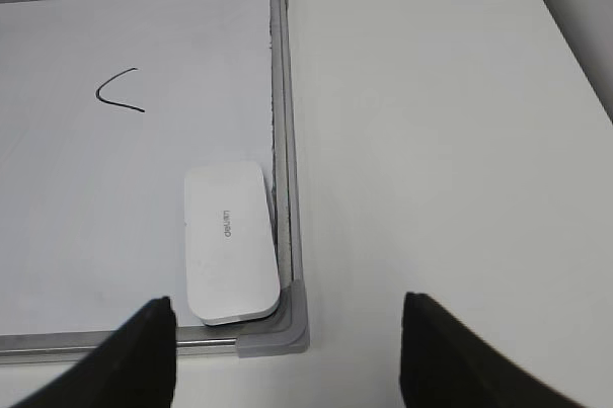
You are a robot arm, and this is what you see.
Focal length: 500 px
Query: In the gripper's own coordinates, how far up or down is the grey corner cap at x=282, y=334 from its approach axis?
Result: Shift 5.1 inches down.
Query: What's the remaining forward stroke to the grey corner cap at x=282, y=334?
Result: Around 6.7 inches forward.
